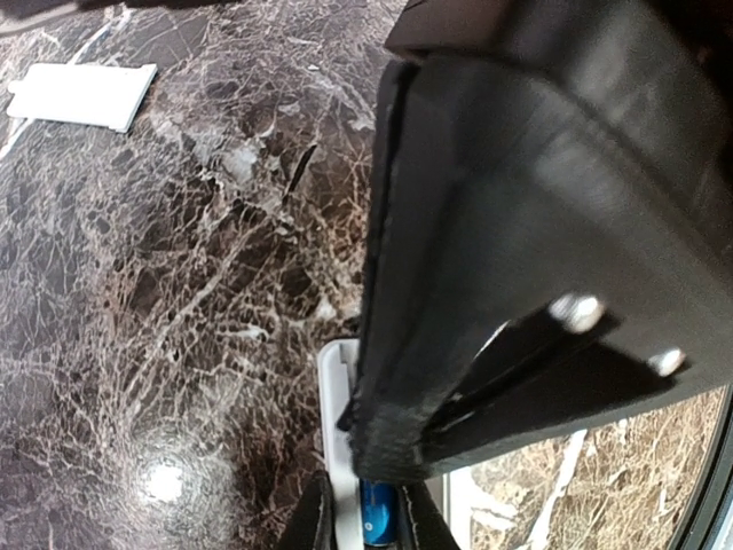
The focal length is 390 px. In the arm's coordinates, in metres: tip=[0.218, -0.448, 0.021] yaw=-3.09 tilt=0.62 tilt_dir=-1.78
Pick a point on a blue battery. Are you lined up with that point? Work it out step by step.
Blue battery: pixel (377, 511)
Where the gripper would land if lowered straight down: (366, 484)
Gap right in the picture ~ 0.001 m
Gap up in the picture ~ -0.004 m
Picture right, in the arm's axes = (cos(yaw), sin(yaw)) = (cos(-3.09), sin(-3.09)) = (-0.999, -0.052)
Picture up, in the arm's axes = (-sin(yaw), cos(yaw)) = (0.052, -0.999)
Move = gap right * picture right + gap up * picture up = 0.001 * (-0.999, -0.052) + (-0.004) * (0.052, -0.999) = (-0.001, 0.004) m
Goal = tip + move = (0.218, -0.448) + (-0.001, 0.004) = (0.217, -0.444) m
Distance to move = sqrt((-0.001)**2 + 0.004**2) = 0.004 m
Lined up (within 0.02 m)? 0.004 < 0.02, so yes
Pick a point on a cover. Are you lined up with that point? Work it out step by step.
Cover: pixel (80, 95)
Where the gripper would land if lowered straight down: (366, 484)
Gap right in the picture ~ -0.099 m
Gap up in the picture ~ 0.121 m
Picture right, in the arm's axes = (cos(yaw), sin(yaw)) = (cos(-3.09), sin(-3.09)) = (-0.999, -0.052)
Picture up, in the arm's axes = (-sin(yaw), cos(yaw)) = (0.052, -0.999)
Move = gap right * picture right + gap up * picture up = -0.099 * (-0.999, -0.052) + 0.121 * (0.052, -0.999) = (0.105, -0.116) m
Goal = tip + move = (0.218, -0.448) + (0.105, -0.116) = (0.323, -0.564) m
Distance to move = sqrt(0.105**2 + (-0.116)**2) = 0.156 m
Lined up (within 0.02 m)? 0.156 >= 0.02, so no
